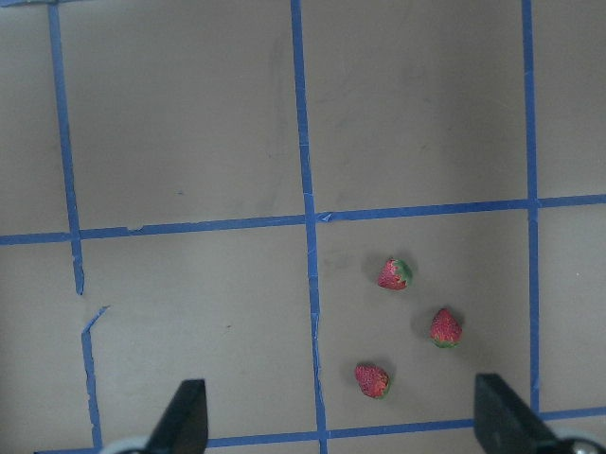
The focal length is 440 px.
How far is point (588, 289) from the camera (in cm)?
47.5
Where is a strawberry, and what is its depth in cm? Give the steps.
Pixel: (394, 275)
Edge pixels: (380, 270), (412, 278)
Size in pixels = √((412 − 380)² + (278 − 270)²) = 33 px
Physical size ≈ 3.2 cm
Depth = focal length × physical size ÷ size in pixels = 440 × 3.2 ÷ 33 = 42.7 cm
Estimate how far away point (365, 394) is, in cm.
46.2
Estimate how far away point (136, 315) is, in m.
0.464
